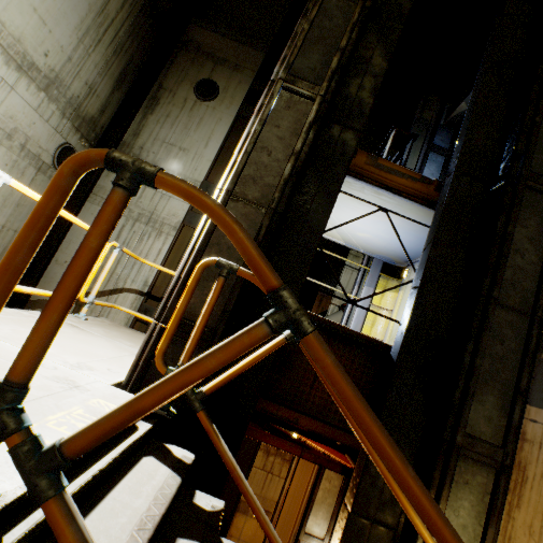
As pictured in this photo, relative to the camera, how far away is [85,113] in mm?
9682

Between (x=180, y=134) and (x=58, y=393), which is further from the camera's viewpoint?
(x=180, y=134)

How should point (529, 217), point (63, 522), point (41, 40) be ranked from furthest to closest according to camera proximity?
point (41, 40), point (529, 217), point (63, 522)

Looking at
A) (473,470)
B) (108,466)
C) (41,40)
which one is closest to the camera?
(108,466)

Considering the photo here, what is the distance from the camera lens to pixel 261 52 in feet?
38.0

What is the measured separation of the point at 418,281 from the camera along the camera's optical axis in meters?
3.96

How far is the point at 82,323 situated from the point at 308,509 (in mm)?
5409

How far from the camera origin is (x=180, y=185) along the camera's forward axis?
1426mm

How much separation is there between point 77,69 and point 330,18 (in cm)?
757

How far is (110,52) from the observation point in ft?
31.4

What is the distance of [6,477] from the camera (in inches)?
57.3

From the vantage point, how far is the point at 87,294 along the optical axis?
33.0 ft

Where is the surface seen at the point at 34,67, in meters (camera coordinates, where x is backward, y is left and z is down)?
(-7.70, 5.17, -4.52)

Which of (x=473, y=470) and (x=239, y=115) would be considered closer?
(x=473, y=470)

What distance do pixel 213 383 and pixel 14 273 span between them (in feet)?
6.22

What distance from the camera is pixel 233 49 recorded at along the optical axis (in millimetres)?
11573

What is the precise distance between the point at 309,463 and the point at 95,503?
19.4ft

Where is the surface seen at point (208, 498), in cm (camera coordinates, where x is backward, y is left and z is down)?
(-289, 50, 182)

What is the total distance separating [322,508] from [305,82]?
7.47 metres

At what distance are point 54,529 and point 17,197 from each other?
9.73 metres

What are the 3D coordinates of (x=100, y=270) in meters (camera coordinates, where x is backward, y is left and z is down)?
(-10.20, 4.86, -0.06)

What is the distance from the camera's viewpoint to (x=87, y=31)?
8573 millimetres

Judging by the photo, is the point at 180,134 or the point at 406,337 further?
the point at 180,134
